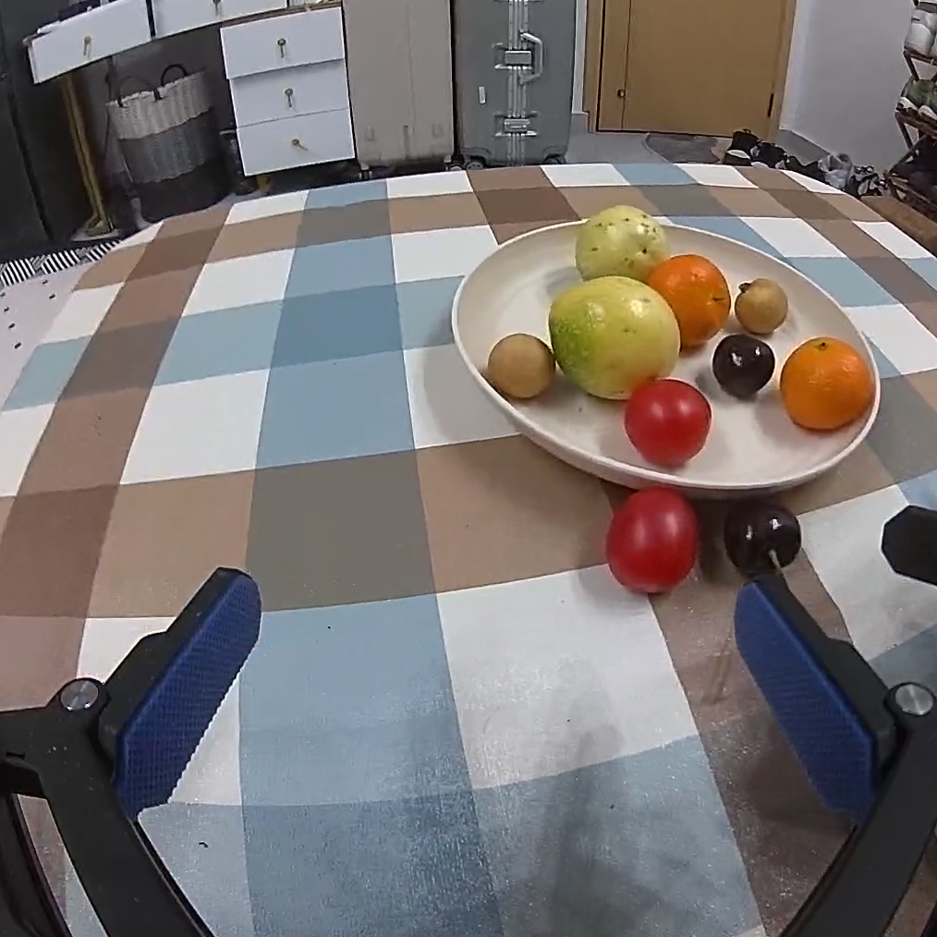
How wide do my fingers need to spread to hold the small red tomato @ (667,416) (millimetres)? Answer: Approximately 37 mm.
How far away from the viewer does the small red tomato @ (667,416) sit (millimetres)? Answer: Approximately 225 mm.
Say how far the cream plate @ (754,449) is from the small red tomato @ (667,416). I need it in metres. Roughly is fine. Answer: Approximately 0.06 m.
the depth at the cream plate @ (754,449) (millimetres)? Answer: Approximately 250 mm.
